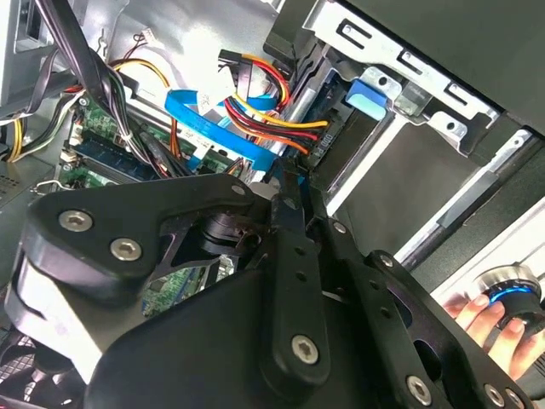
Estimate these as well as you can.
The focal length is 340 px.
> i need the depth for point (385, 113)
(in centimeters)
14 cm
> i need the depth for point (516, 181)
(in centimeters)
14 cm
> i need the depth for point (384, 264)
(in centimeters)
11 cm
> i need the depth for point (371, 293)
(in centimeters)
9 cm
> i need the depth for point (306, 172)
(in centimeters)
16 cm
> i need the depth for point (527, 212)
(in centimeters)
14 cm
